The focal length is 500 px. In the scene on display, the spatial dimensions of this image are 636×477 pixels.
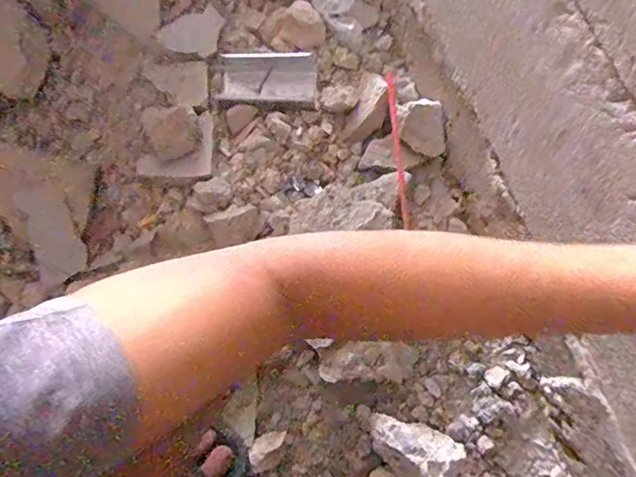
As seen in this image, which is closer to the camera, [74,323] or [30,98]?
[74,323]

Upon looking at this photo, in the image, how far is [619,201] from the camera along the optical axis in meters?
0.400

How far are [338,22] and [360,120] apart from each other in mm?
161

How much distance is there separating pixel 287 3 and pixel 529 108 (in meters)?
0.450

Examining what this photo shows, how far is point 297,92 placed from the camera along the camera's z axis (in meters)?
0.744

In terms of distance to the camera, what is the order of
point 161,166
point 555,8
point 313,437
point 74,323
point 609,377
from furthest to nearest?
point 161,166 → point 313,437 → point 609,377 → point 555,8 → point 74,323

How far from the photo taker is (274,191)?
69.5 cm

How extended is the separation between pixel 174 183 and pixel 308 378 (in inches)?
12.82

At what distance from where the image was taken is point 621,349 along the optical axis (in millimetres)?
452

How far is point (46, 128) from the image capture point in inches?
29.16

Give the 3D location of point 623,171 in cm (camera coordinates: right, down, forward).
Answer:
(23.5, -5.1, 38.7)

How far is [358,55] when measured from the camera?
2.463ft

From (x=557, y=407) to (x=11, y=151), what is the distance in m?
0.783

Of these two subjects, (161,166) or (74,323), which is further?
(161,166)

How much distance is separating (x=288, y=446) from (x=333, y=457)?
0.059m

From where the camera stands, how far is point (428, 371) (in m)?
0.655

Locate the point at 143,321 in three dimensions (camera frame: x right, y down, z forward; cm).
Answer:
(-8.2, 3.9, 23.5)

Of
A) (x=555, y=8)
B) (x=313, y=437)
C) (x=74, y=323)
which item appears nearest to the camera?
(x=74, y=323)

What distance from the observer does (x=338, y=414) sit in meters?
0.640

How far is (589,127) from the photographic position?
0.406 metres

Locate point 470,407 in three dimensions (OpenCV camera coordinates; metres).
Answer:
(0.198, 0.219, 0.650)

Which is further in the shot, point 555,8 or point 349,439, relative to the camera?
point 349,439

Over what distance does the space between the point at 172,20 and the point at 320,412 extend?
60.5 cm
